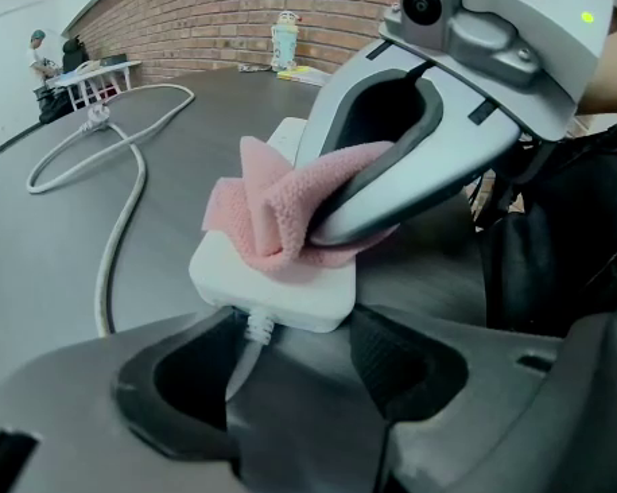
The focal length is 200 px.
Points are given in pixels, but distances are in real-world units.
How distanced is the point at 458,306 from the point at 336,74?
186 mm

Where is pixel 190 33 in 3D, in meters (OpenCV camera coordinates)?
(-0.654, -1.168, 0.635)

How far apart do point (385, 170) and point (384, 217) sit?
2.4 centimetres

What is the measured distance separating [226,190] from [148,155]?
6.64 inches

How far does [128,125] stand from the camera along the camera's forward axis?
21.9 centimetres

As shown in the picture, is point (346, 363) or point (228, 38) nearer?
point (346, 363)

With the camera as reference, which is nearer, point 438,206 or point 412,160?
point 412,160

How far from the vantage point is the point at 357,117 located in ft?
0.346

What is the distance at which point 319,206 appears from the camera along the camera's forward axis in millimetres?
107

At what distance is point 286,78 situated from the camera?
502 mm

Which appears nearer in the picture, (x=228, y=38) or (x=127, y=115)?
(x=127, y=115)

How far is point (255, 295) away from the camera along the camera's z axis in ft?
0.303

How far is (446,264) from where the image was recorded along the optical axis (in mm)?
159

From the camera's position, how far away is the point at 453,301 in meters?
0.139

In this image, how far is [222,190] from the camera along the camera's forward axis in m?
0.115

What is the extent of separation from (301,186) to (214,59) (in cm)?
124.5

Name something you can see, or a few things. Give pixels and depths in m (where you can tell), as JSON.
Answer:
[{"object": "strip", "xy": [274, 282], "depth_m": 0.097}, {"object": "cloth", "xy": [274, 204]}]

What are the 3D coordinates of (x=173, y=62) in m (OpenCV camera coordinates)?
(-0.878, -1.162, 0.811)
